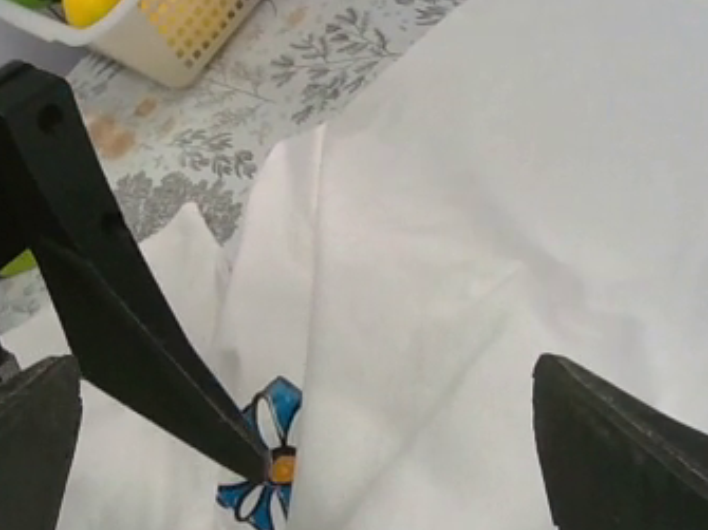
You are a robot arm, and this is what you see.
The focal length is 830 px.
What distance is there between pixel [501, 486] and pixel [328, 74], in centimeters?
32.6 centimeters
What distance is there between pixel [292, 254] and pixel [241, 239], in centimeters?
3.4 centimeters
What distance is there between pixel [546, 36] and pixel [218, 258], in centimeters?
24.0 centimeters
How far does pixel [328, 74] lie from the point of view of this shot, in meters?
0.583 meters
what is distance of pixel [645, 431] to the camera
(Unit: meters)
0.106 meters
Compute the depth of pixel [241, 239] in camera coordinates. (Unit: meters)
0.501 meters
